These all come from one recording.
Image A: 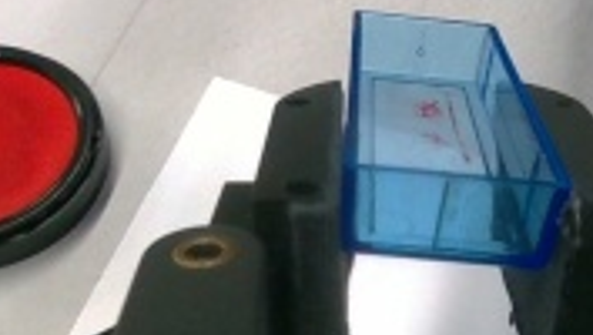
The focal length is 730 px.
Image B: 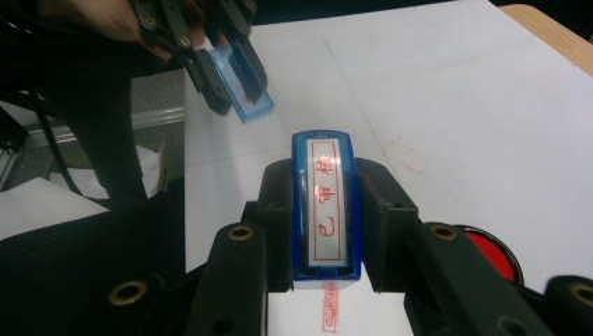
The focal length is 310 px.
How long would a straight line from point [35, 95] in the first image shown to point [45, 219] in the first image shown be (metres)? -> Approx. 0.04 m.
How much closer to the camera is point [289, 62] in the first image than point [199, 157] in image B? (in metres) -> 0.07 m.
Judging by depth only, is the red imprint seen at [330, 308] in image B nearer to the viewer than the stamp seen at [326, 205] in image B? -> No.
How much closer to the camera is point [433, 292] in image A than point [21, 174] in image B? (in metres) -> 0.98 m.
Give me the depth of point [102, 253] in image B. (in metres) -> Approx. 0.25 m.
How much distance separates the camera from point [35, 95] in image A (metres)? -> Approx. 0.22 m.
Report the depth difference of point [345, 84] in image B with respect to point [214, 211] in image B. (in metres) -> Approx. 0.10 m.
